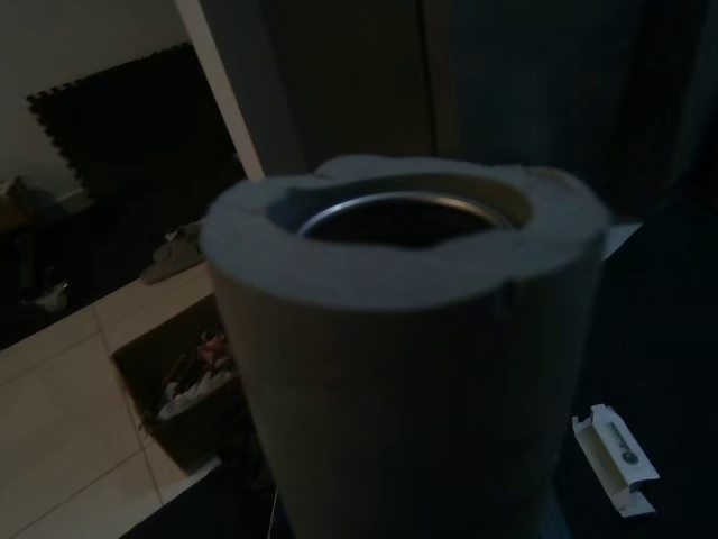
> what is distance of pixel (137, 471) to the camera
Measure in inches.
36.9 in.
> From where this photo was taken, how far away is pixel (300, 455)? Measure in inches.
2.9 in.
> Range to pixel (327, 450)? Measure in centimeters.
7.0 cm.
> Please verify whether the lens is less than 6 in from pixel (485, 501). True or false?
True.
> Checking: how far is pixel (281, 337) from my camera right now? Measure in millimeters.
62 mm.
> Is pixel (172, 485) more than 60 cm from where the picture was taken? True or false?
True.
